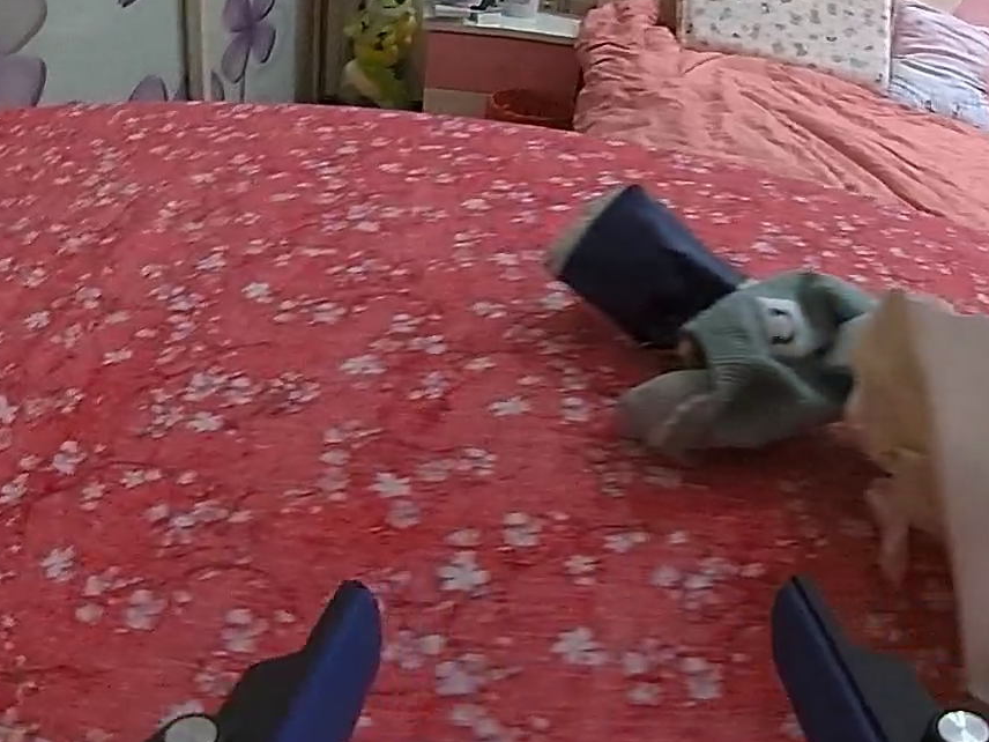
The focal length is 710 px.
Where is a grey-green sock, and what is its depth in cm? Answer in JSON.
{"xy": [758, 371], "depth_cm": 21.2}
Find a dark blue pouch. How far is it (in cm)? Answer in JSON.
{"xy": [642, 267], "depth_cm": 24.8}
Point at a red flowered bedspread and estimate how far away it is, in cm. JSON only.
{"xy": [123, 417], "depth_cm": 20.0}
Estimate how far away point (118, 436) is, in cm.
19.5
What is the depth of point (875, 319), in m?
0.18
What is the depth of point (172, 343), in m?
0.23
